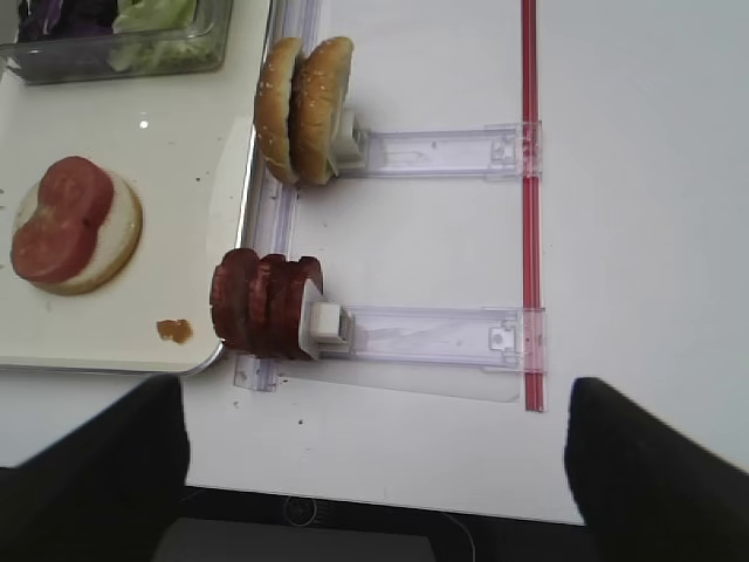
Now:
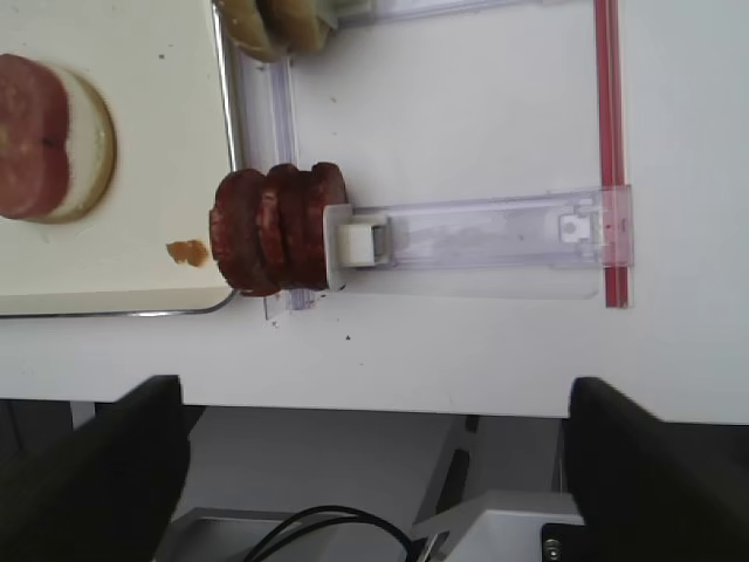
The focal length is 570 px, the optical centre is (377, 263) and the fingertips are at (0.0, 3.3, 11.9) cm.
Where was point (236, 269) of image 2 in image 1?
[226, 317]
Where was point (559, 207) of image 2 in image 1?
[490, 321]
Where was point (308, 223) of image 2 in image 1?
[291, 291]
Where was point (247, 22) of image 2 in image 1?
[278, 144]
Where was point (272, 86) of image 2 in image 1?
[279, 210]
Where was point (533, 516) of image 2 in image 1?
out of view
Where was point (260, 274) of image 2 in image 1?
[242, 329]
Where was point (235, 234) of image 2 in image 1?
[232, 289]
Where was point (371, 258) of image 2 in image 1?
[336, 332]
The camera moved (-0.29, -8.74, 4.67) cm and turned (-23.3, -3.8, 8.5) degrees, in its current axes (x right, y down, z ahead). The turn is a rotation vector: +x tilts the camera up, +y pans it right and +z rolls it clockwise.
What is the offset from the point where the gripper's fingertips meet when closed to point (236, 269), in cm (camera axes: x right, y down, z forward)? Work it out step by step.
In image 1: (226, 317)
Lens distortion: small
Corrected for the turn = (226, 317) rotated by (23.3, 3.8, -8.5) degrees = (253, 101)
Shift in y = 101 - 269 = -168 px
Pixels from centre = 101 - 263 = -162 px
Depth = (focal length × move down - pixels from centre × move ahead) / shift = (570 × (-8.74) - (-162) × 4.67) / (-168) = (-4981.8 - (-756.54)) / (-168) = -4225.26 / (-168) = 25.2 cm
Right of the camera = (x - centre x) × depth / focal length = (236 - 377) × 25.2 / 570 = -6.2 cm
Down from the camera = (y - centre y) × depth / focal length = (269 - 263) × 25.2 / 570 = 0.3 cm
From the fingertips = (right, down, depth) - fingertips = (-6.2, 0.3, 25.2) - (0.0, 3.3, 11.9) = (-6.2, -3.0, 13.3) cm
Between the fingers? no
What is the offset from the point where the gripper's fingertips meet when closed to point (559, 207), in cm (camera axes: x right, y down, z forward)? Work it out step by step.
In image 1: (490, 321)
Lens distortion: small
Corrected for the turn = (490, 321) rotated by (23.3, 3.8, -8.5) degrees = (527, 61)
Shift in y = 61 - 207 = -146 px
Pixels from centre = 61 - 263 = -202 px
Depth = (focal length × move down - pixels from centre × move ahead) / shift = (570 × (-8.74) - (-202) × 4.67) / (-146) = (-4981.8 - (-943.34)) / (-146) = -4038.46 / (-146) = 27.7 cm
Right of the camera = (x - centre x) × depth / focal length = (559 - 377) × 27.7 / 570 = 8.8 cm
Down from the camera = (y - centre y) × depth / focal length = (207 - 263) × 27.7 / 570 = -2.7 cm
From the fingertips = (right, down, depth) - fingertips = (8.8, -2.7, 27.7) - (0.0, 3.3, 11.9) = (8.8, -6.0, 15.8) cm
Between the fingers? no
